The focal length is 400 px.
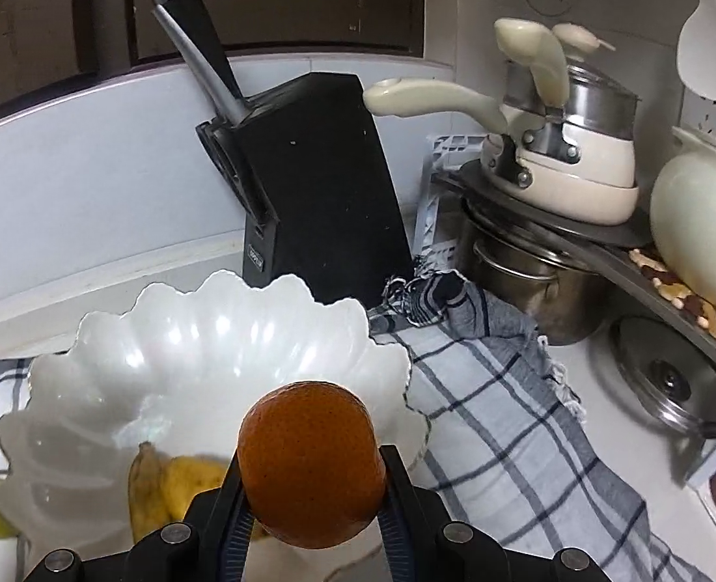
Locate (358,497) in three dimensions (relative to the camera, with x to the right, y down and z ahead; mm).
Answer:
(1, 47, 84)

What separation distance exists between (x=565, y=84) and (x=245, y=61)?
0.295m

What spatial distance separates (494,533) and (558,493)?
0.059m

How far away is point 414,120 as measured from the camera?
0.401 metres

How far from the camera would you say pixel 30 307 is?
1.088 ft

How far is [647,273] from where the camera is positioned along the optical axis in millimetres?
273

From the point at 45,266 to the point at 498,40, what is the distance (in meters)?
0.453

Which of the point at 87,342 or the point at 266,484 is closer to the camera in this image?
the point at 266,484

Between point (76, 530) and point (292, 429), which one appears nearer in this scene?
point (292, 429)

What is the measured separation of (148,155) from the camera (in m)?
0.343

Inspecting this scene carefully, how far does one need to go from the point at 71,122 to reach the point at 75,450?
11.63 inches

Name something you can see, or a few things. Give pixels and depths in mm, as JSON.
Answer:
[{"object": "small banana", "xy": [145, 491], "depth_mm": 196}, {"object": "yellow mango", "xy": [192, 481], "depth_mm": 195}, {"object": "black knife block", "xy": [316, 191], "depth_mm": 316}]

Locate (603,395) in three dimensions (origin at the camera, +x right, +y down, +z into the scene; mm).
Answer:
(248, 93, 338)

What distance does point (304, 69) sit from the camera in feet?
1.233

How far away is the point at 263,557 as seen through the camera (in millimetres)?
188

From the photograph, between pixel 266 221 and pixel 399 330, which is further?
pixel 399 330

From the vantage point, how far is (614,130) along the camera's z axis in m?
0.297

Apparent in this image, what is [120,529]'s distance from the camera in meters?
0.189
